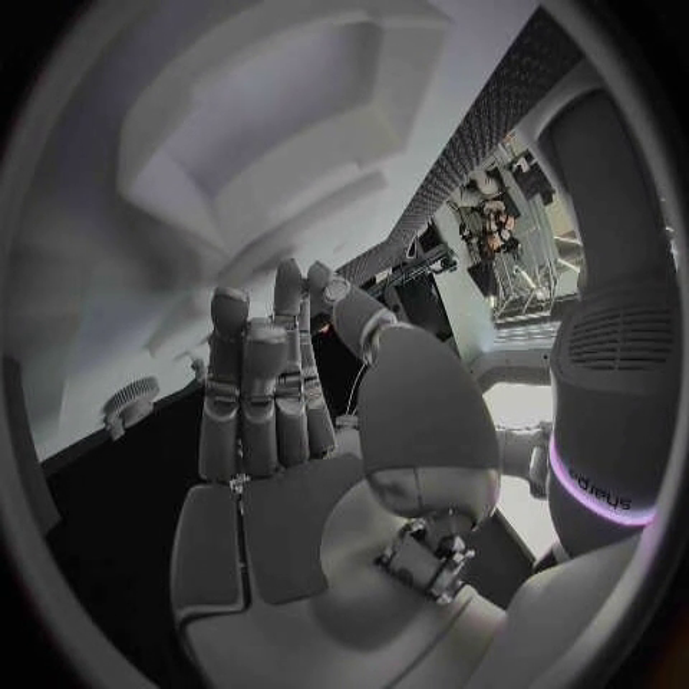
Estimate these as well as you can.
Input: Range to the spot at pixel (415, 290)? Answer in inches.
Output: about 48.5 in
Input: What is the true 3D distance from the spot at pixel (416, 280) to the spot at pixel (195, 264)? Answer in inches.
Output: about 52.7 in
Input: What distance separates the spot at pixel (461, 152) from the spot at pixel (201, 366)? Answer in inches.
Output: about 11.4 in
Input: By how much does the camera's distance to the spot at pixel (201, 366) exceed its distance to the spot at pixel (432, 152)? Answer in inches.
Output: about 2.8 in
